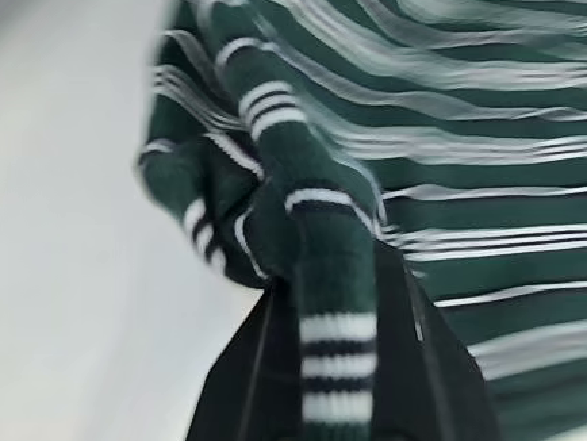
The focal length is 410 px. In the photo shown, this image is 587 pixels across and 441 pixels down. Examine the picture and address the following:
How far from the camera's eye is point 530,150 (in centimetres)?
19.0

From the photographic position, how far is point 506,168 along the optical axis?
18.5 centimetres

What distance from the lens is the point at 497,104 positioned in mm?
205

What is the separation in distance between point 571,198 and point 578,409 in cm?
9.0

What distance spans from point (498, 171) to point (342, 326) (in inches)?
6.15

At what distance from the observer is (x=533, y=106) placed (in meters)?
0.205

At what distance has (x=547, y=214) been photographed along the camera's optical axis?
0.173m

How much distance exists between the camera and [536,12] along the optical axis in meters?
0.232

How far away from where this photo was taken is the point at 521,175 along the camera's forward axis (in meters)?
0.183

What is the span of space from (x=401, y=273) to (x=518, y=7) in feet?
0.791

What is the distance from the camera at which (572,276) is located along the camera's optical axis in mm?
160

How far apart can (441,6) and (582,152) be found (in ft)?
0.366

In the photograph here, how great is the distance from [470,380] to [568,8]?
0.266m

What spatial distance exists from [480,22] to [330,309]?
0.232 metres

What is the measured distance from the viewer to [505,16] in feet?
0.759

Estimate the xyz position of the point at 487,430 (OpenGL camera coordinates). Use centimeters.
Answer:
(2.6, -2.8, -5.2)

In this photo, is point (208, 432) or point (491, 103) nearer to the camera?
point (208, 432)

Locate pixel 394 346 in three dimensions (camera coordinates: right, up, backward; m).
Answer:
(0.015, -0.019, -0.059)

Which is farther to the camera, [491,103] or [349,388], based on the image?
[491,103]

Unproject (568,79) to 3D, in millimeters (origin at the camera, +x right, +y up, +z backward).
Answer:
(147, 76, -212)
